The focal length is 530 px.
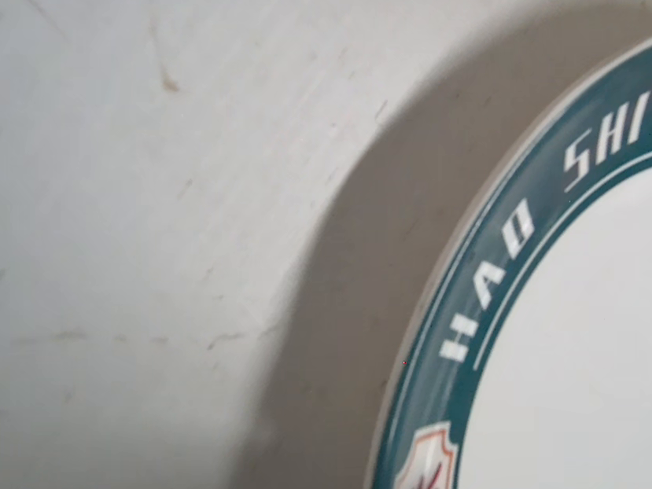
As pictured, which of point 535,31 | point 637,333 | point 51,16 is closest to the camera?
point 51,16

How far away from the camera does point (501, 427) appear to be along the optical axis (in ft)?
0.35

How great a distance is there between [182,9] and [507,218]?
55 millimetres

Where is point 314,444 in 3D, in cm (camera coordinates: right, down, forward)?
(-0.1, 3.3, 9.7)

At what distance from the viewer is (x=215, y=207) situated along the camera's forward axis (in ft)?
0.27

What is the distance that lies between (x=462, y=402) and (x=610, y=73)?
0.06m

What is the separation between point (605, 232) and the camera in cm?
10.5

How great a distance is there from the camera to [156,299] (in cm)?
8.2

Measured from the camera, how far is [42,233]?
2.96 inches

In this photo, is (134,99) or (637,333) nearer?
(134,99)

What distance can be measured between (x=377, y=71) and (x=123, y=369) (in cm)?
5.7

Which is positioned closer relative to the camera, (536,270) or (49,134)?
(49,134)

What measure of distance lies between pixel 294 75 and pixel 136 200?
0.03 metres

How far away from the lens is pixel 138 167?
77 millimetres

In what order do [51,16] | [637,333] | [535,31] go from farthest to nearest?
[637,333], [535,31], [51,16]

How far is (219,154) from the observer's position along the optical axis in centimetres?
8.0

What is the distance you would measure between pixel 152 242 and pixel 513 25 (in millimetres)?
70

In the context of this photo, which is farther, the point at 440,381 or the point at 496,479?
the point at 496,479

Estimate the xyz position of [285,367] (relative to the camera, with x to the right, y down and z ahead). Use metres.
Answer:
(-0.006, 0.019, 0.091)

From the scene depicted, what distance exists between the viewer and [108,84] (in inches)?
2.93

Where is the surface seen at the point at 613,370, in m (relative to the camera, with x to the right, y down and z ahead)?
(0.068, 0.028, 0.116)

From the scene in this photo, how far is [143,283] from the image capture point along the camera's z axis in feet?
0.26
